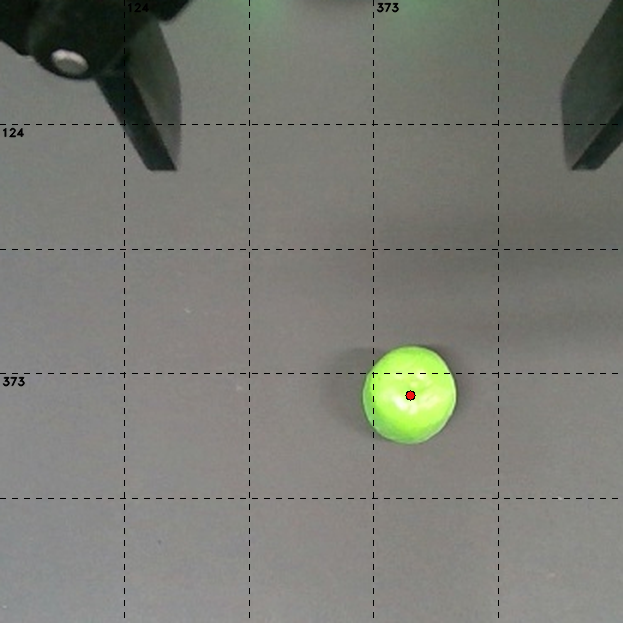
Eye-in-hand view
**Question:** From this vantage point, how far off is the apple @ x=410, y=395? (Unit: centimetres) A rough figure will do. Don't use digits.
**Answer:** fifty-one centimetres

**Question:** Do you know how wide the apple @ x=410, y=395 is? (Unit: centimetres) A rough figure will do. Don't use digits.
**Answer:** eight centimetres

